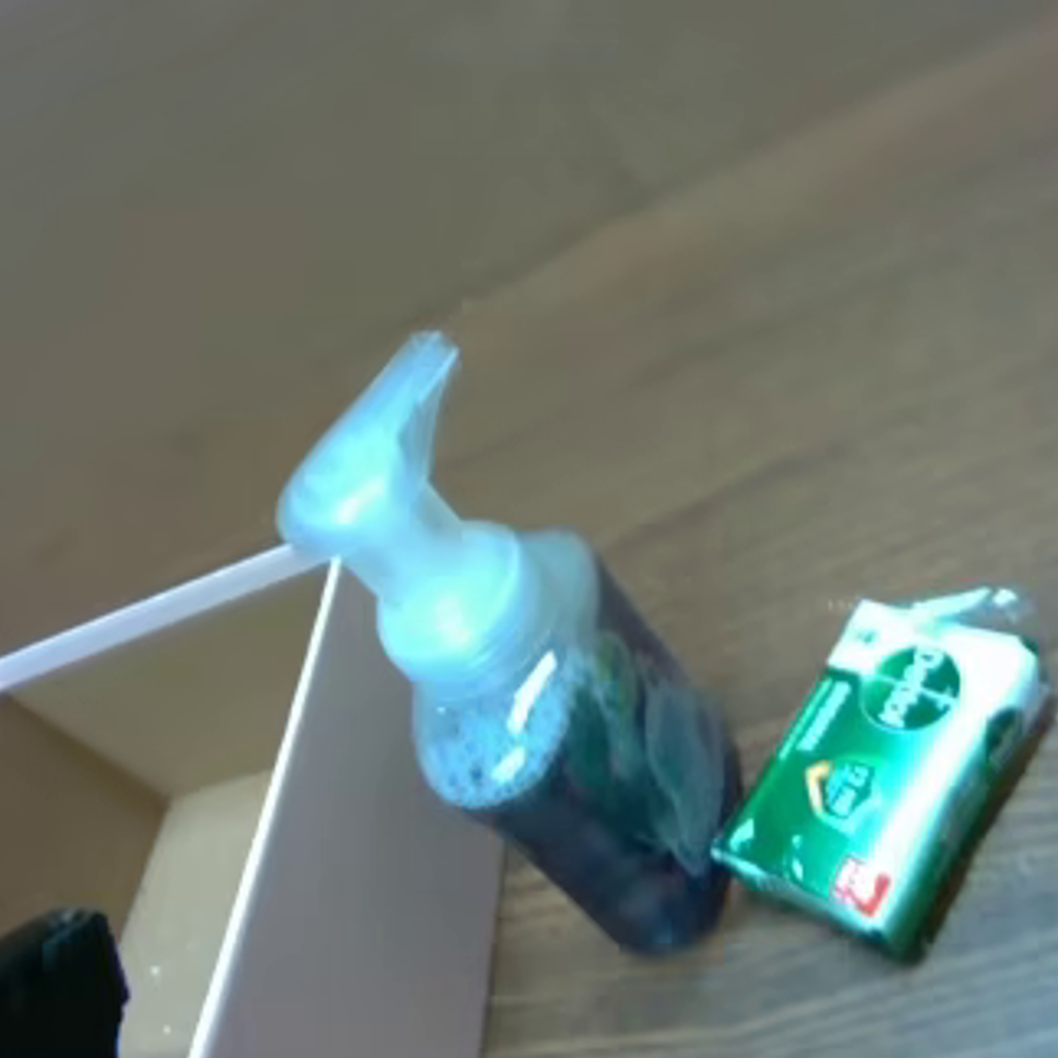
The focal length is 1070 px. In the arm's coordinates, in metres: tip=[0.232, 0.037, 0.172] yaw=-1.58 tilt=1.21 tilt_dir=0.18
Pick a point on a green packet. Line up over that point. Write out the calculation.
Green packet: at (902, 787)
Where the gripper would land: below the picture
Offset right in the picture ≈ 0.002 m
Offset up in the picture ≈ 0.105 m
Picture right, in the arm's axes = (cos(yaw), sin(yaw)) = (cos(-1.58), sin(-1.58)) = (-0.009, -1.000)
Picture up, in the arm's axes = (-sin(yaw), cos(yaw)) = (1.000, -0.009)
Move = offset right × picture right + offset up × picture up = 0.002 × (-0.009, -1.000) + 0.105 × (1.000, -0.009) = (0.105, -0.003) m
Target = tip + move = (0.232, 0.037) + (0.105, -0.003) = (0.337, 0.034) m
Distance to move = √(0.105² + (-0.003)²) = 0.105 m
Lined up before moving (within 0.02 m)? 0.105 ≥ 0.02, so no
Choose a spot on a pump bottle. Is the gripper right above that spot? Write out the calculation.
Pump bottle: at (551, 738)
Where the gripper would land: below the picture
Offset right in the picture ≈ -0.062 m
Offset up in the picture ≈ 0.099 m
Picture right, in the arm's axes = (cos(yaw), sin(yaw)) = (cos(-1.58), sin(-1.58)) = (-0.009, -1.000)
Picture up, in the arm's axes = (-sin(yaw), cos(yaw)) = (1.000, -0.009)
Move = offset right × picture right + offset up × picture up = -0.062 × (-0.009, -1.000) + 0.099 × (1.000, -0.009) = (0.100, 0.061) m
Target = tip + move = (0.232, 0.037) + (0.100, 0.061) = (0.332, 0.098) m
Distance to move = √(0.100² + 0.061²) = 0.117 m
Lined up (within 0.02 m)? 0.117 ≥ 0.02, so no
